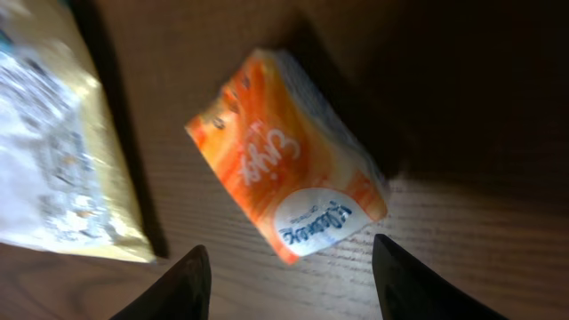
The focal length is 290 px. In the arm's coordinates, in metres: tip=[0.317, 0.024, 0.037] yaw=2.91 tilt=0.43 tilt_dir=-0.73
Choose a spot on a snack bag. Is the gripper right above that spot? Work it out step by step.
Snack bag: at (69, 213)
Going straight down, the gripper lands at: (295, 244)
Gap right in the picture ≈ -0.139 m
Gap up in the picture ≈ -0.013 m (as if seen from straight overhead; perspective puts the point's pixel above the landing spot)
Picture right, in the arm's axes = (cos(yaw), sin(yaw)) = (cos(2.91), sin(2.91)) = (-0.973, 0.230)
Picture up, in the arm's axes = (-sin(yaw), cos(yaw)) = (-0.230, -0.973)
Move = gap right * picture right + gap up * picture up = -0.139 * (-0.973, 0.230) + (-0.013) * (-0.230, -0.973) = (0.138, -0.019) m
Target = tip + move = (0.317, 0.024) + (0.138, -0.019) = (0.455, 0.005) m
Length of the move = sqrt(0.138^2 + (-0.019)^2) = 0.139 m
Lined up (within 0.02 m)? 0.139 >= 0.02, so no
